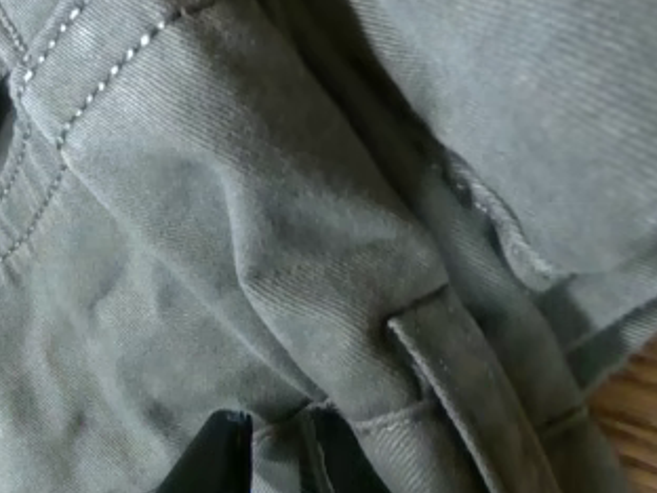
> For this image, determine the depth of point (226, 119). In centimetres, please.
8.3
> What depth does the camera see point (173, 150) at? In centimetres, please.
8.9
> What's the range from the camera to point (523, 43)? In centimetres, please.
7.7
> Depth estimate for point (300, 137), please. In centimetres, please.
8.3
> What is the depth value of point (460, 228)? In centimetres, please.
9.0
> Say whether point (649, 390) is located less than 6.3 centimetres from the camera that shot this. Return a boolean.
false
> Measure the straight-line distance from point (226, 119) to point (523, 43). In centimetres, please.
3.6
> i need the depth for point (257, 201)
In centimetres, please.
8.3
